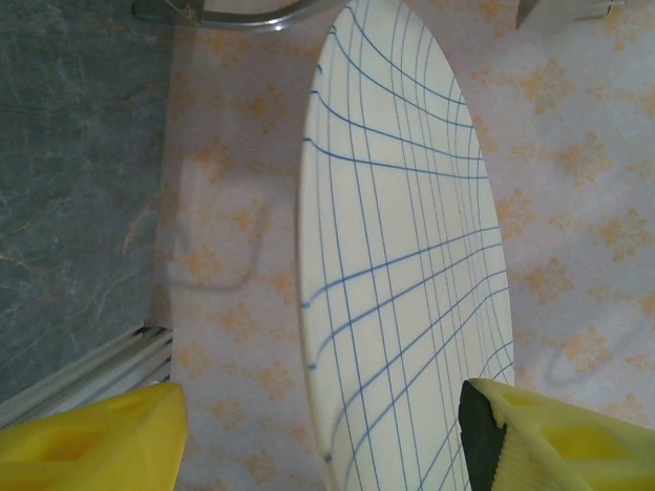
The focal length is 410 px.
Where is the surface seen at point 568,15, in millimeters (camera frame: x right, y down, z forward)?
(160, -153, 276)

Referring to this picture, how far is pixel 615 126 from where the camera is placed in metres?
0.447

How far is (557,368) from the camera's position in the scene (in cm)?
50.1

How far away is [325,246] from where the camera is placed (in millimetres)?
112

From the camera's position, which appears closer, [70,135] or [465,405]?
[465,405]

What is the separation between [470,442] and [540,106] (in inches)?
18.33

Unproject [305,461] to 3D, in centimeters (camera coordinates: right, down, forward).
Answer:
(-3.1, 31.2, 59.0)

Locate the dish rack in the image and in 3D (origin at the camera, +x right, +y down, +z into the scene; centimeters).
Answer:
[254, 19], at (-6.4, -19.8, 35.9)

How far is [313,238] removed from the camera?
0.348 ft

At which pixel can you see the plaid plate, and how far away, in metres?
(400, 259), 0.157 metres

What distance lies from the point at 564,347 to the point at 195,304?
1.569 ft

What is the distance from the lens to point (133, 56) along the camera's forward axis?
0.391 metres

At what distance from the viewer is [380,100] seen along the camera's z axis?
0.503 feet

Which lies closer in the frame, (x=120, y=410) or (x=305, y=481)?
(x=120, y=410)

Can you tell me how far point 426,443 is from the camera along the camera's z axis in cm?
16.1

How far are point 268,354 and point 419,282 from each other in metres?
0.439

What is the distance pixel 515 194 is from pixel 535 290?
0.117 meters

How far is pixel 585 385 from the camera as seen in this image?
1.636ft
